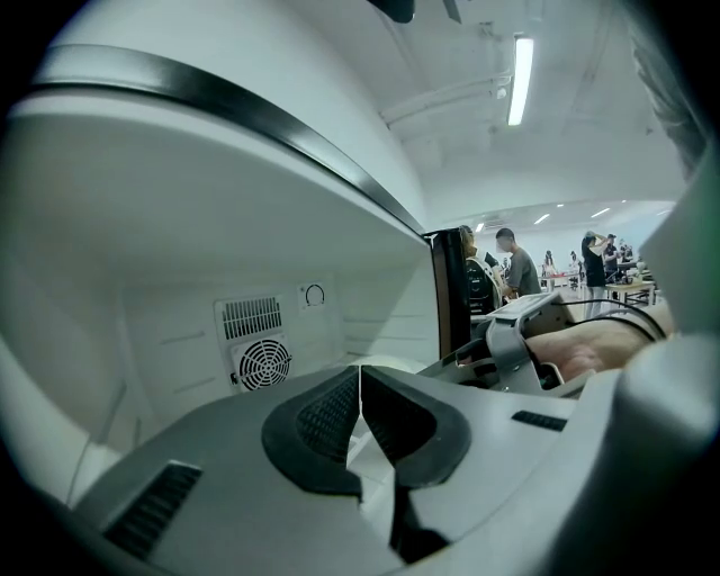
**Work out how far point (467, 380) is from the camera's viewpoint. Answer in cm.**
About 13.8 cm from the camera.

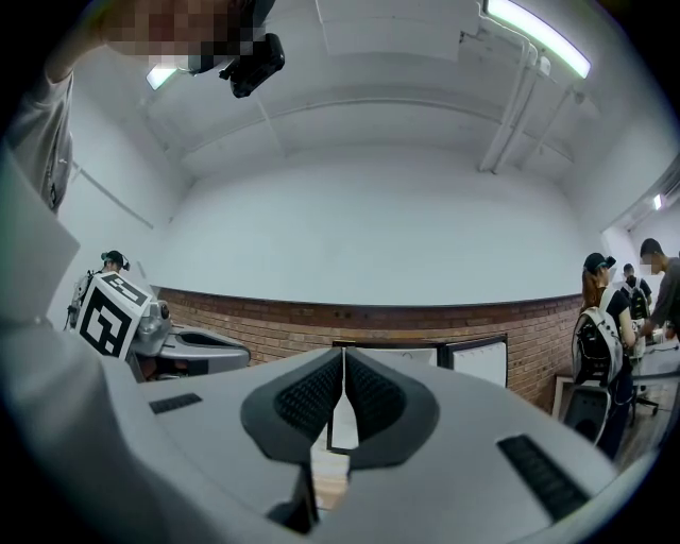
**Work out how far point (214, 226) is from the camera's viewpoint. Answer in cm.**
About 131.6 cm from the camera.

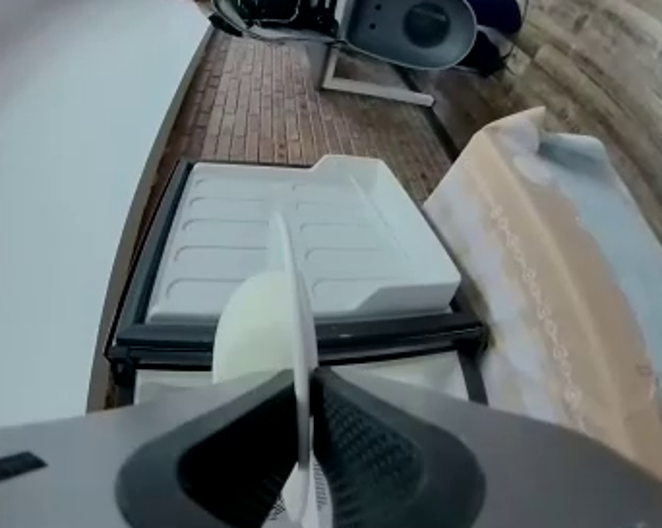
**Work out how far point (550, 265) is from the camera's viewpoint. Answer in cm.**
About 32.1 cm from the camera.

